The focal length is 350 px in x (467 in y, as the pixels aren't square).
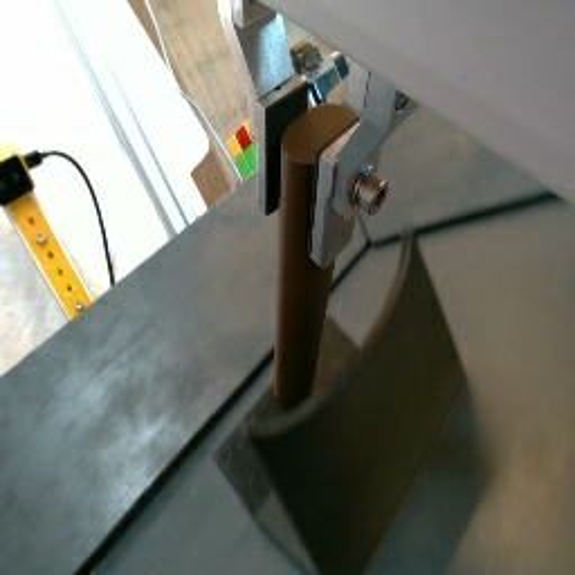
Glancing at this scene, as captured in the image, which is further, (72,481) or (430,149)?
(430,149)

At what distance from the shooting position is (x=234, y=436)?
23.4 cm

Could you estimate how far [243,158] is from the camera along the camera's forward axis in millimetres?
1338

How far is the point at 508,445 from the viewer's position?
0.517ft

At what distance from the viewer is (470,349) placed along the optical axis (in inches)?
8.53

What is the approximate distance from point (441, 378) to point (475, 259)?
0.134 metres

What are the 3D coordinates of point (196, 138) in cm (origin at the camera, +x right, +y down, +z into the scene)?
(-14.2, -19.2, 59.1)

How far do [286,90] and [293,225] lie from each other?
0.121 feet

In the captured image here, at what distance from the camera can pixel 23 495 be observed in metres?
0.319

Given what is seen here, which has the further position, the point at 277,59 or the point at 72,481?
the point at 72,481

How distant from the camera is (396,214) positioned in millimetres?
436

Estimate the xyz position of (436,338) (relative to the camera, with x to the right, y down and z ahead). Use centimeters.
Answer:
(8.5, 2.0, 19.2)

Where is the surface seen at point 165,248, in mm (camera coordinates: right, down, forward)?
(-157, -43, 475)

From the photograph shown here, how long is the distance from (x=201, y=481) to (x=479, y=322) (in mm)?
235

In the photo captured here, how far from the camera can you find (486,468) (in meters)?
0.156

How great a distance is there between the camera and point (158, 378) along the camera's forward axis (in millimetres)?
378

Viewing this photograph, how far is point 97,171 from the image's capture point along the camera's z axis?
0.535 metres

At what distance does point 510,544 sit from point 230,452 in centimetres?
15.5

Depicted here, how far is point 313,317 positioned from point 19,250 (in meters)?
0.501

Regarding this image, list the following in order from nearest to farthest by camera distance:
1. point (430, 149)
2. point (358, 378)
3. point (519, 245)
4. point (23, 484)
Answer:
point (358, 378) → point (519, 245) → point (23, 484) → point (430, 149)

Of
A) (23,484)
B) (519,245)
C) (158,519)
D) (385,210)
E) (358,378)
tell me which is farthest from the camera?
(385,210)

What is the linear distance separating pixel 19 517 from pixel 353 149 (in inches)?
14.75

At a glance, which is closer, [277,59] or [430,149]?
[277,59]
